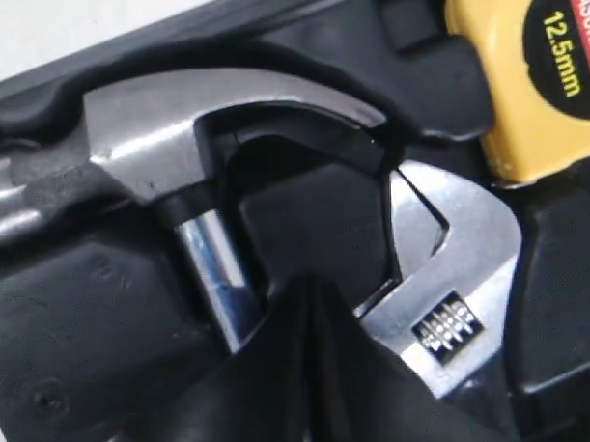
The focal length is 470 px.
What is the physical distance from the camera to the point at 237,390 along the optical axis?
0.069m

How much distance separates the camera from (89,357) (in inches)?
4.45

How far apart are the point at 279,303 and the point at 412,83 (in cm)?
6.1

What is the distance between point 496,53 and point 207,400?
0.100m

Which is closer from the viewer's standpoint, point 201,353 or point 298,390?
point 298,390

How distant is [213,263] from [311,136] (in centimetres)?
4.3

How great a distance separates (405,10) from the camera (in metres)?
0.119

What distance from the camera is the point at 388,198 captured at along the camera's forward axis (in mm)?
120

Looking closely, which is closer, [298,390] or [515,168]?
[298,390]

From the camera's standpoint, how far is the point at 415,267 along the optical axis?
12.2 centimetres

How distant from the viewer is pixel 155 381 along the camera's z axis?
0.116 metres

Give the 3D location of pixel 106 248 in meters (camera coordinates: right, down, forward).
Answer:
(-0.043, 0.006, 0.111)

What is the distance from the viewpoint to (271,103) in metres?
0.113

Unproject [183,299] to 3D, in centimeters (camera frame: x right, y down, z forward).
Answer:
(-2.7, 1.9, 11.5)

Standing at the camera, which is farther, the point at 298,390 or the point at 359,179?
the point at 359,179

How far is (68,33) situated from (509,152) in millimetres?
109

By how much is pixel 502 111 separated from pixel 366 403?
83mm

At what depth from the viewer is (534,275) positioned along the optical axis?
0.404 feet

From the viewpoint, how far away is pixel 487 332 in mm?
126

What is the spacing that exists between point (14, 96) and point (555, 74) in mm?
126

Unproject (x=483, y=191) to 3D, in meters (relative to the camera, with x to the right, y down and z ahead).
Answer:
(0.047, -0.007, 0.120)
